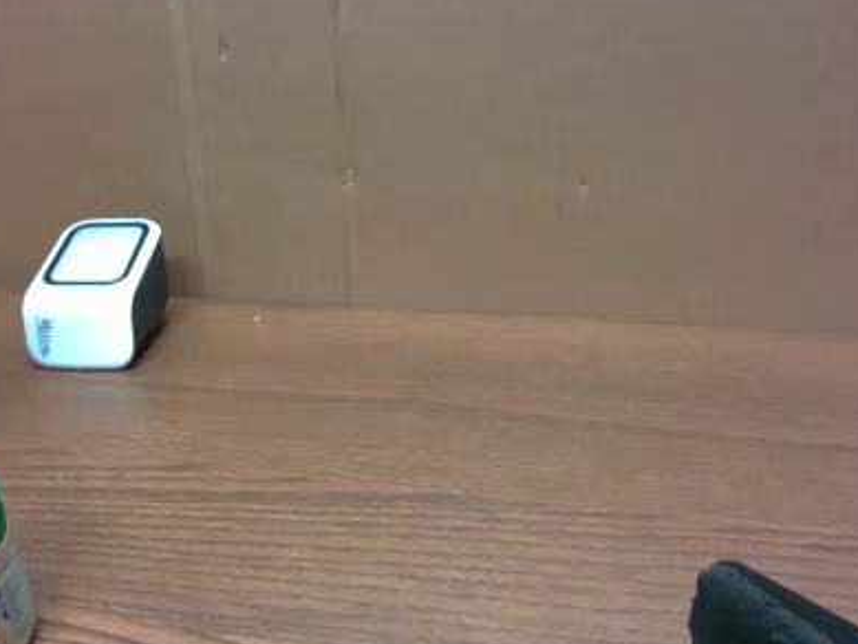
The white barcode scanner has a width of 0.109 meters.
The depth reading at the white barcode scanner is 0.549 meters.
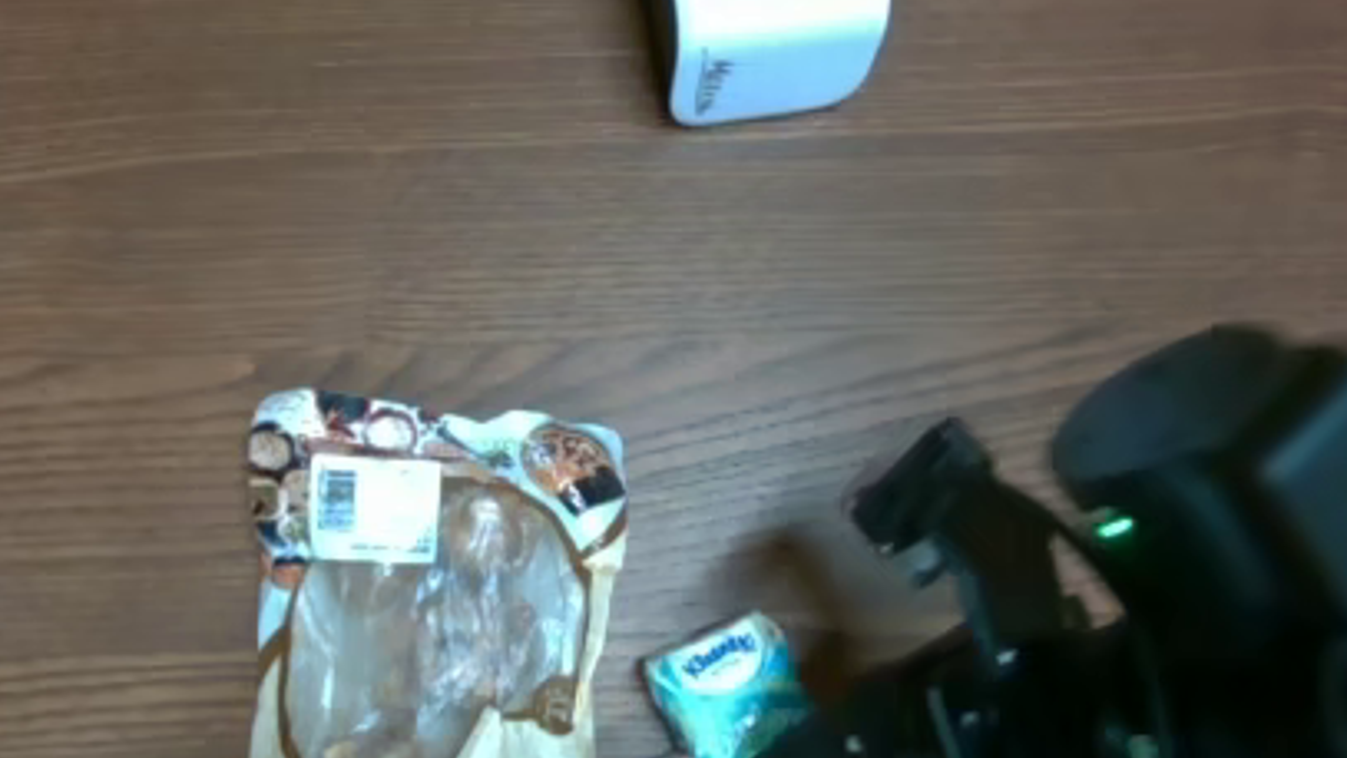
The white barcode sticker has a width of 0.047 meters.
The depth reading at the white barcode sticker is 0.410 meters.
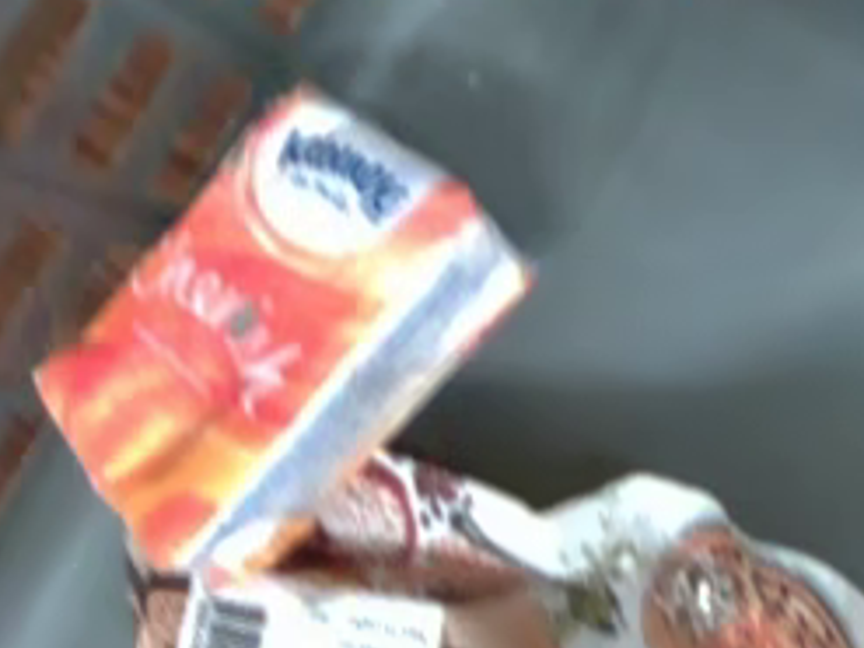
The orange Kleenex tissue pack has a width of 0.052 meters.
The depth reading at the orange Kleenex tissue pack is 0.187 meters.
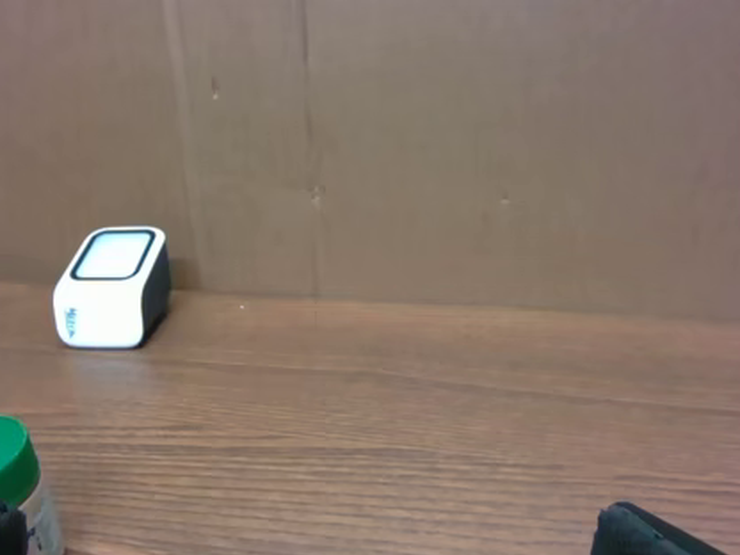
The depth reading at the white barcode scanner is 0.549 meters.
